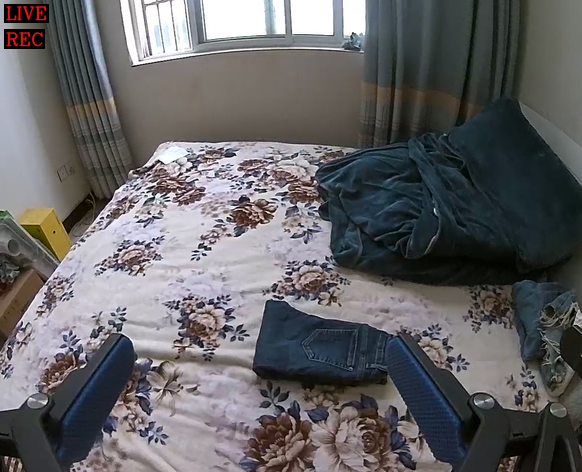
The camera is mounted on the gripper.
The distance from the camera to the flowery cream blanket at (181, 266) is 90.2 centimetres.
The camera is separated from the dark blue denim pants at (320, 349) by 67.6 centimetres.
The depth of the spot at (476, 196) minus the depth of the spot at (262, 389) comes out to 28.9 centimetres.
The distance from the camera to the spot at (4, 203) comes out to 123.2 centimetres.
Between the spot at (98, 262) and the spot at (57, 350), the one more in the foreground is the spot at (57, 350).
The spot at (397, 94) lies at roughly 139.8 centimetres from the camera.
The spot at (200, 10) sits 139.0 centimetres from the camera.
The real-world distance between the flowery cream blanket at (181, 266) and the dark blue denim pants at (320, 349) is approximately 49.1 centimetres.
